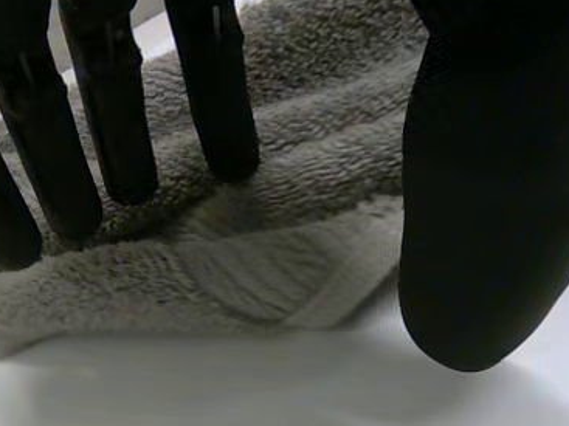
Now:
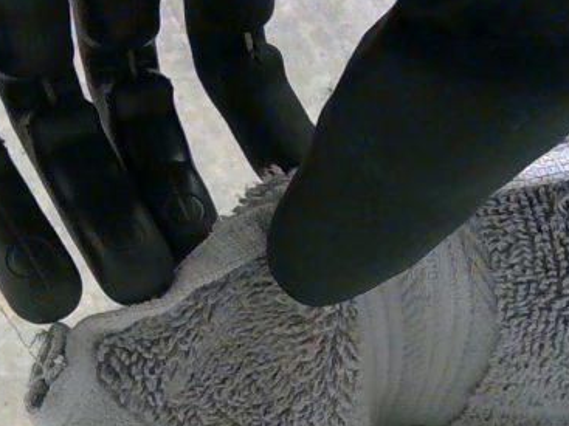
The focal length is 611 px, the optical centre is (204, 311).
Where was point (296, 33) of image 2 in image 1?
out of view
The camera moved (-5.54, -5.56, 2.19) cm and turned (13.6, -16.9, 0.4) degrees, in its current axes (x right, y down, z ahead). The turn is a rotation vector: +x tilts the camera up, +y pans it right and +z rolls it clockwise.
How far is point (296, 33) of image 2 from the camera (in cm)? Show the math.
Match in image 1: out of view, so can't triangulate
Depth ≈ 64.9 cm
